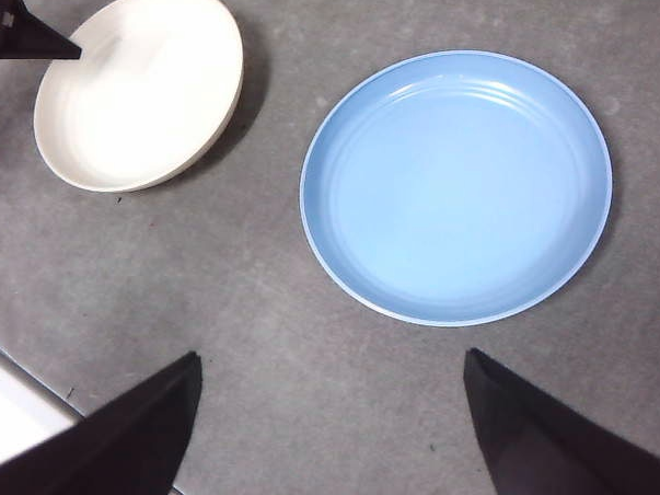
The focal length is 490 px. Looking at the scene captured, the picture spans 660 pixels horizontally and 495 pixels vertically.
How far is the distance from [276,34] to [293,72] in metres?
0.047

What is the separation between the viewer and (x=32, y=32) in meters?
0.399

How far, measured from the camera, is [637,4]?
36.2 cm

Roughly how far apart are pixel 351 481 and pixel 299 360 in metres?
0.082

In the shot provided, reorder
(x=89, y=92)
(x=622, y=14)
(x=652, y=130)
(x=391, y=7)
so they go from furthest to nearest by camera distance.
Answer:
(x=89, y=92) > (x=391, y=7) > (x=622, y=14) > (x=652, y=130)

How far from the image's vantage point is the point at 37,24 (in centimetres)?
40.1

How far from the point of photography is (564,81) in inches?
14.06

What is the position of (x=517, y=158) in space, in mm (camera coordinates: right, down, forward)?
(129, -62, 340)

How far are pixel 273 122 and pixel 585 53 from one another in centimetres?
24.0

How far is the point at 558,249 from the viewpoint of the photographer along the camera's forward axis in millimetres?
308

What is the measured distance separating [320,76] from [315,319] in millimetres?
204

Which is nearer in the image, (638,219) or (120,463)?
(120,463)

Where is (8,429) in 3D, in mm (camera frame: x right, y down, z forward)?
(-244, 138, 376)

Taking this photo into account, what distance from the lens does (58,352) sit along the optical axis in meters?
0.388

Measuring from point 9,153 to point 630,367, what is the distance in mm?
539

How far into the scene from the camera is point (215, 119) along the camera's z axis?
15.92 inches

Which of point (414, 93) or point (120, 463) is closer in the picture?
point (120, 463)

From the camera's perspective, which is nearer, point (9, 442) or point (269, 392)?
point (269, 392)

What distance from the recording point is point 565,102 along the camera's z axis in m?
0.327

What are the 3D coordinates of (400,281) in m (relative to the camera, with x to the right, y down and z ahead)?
(0.047, 0.023, 0.333)

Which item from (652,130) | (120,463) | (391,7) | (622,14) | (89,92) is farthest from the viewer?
(89,92)

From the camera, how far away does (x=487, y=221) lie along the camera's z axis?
0.332 meters

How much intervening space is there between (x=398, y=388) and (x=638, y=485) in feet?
0.839
